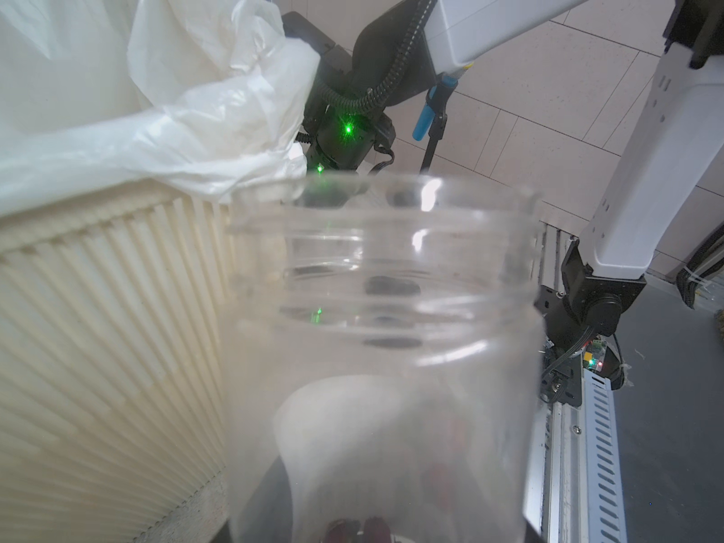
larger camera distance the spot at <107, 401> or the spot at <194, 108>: The spot at <107, 401>.
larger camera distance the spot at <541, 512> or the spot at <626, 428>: The spot at <626, 428>.
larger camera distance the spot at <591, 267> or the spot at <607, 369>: The spot at <607, 369>.
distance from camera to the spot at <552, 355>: 15.8 inches.
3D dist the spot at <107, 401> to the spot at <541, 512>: 14.9 inches.
